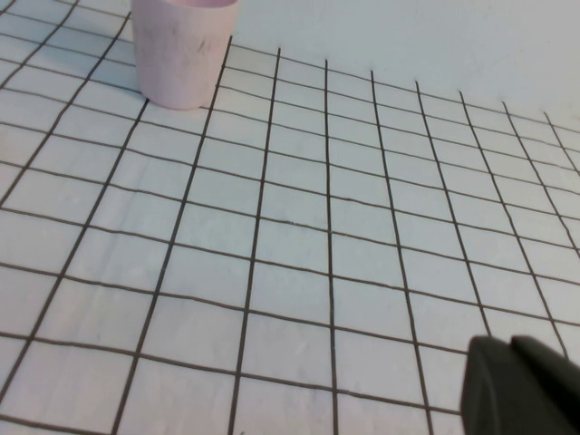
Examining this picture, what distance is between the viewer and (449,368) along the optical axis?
0.284 m

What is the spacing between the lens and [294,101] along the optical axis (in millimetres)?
435

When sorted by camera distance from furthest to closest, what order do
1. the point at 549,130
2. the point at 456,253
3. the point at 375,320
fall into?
the point at 549,130
the point at 456,253
the point at 375,320

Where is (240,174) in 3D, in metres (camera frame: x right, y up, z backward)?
(-0.027, 0.032, -0.353)

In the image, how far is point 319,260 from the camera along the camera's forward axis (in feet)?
1.035

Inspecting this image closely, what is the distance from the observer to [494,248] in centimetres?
36.4

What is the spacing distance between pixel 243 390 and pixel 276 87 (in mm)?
269

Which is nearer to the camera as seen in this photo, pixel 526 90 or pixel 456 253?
pixel 456 253

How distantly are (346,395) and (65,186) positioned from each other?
7.43 inches

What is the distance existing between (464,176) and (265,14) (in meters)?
0.218

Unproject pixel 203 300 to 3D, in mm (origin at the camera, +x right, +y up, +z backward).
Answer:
(-40, -39, -275)

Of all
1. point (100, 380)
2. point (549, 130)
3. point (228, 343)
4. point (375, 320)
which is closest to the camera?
point (100, 380)

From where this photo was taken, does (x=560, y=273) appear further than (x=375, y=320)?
Yes

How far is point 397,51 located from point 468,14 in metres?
0.065

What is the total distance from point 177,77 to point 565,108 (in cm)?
38.1

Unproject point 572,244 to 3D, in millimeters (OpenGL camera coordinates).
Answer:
(204, -15, -389)

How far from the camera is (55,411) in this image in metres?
0.220

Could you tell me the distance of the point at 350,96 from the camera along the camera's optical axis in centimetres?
46.2

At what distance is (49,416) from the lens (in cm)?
21.8

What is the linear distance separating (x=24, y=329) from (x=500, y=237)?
29.4 cm

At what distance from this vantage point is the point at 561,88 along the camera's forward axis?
52.0 centimetres

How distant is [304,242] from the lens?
1.061 feet

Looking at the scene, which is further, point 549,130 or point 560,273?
point 549,130
